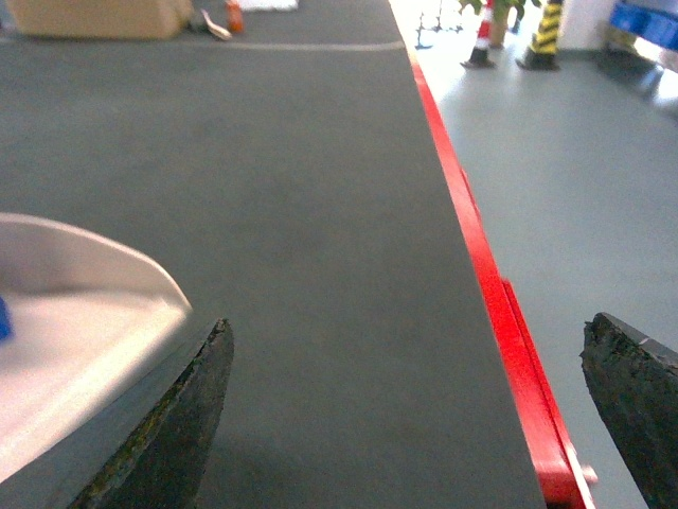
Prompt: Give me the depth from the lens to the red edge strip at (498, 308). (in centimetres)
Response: 47.0 cm

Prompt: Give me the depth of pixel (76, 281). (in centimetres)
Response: 28.1 cm

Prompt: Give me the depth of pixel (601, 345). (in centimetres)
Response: 9.3 cm

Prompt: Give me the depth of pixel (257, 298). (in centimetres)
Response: 47.2 cm

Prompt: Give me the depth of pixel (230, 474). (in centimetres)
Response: 32.3 cm

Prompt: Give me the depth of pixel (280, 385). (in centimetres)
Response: 38.4 cm

